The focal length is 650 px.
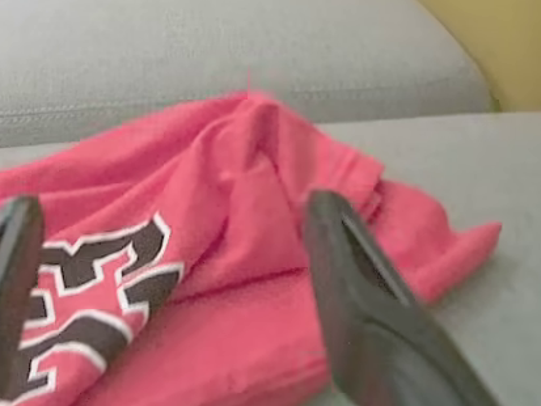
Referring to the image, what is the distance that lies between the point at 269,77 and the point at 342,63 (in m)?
0.069

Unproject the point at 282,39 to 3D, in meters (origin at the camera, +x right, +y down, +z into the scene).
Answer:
(0.010, -0.154, 0.612)

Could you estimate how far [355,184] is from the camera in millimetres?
293

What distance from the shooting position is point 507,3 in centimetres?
61.0

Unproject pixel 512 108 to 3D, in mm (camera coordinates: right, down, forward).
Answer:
(216, -87, 623)

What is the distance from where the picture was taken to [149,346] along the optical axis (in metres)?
0.237

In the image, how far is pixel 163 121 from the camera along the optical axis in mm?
328

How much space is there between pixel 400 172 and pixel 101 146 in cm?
16.3

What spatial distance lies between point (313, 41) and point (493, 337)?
0.410m

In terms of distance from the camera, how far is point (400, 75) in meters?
0.592

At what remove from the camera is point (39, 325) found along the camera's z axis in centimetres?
24.1

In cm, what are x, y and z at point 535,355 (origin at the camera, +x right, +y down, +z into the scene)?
(9.3, 5.4, 25.3)

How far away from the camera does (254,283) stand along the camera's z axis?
10.59 inches

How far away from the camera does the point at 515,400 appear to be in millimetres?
235

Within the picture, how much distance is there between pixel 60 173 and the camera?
30.7 centimetres
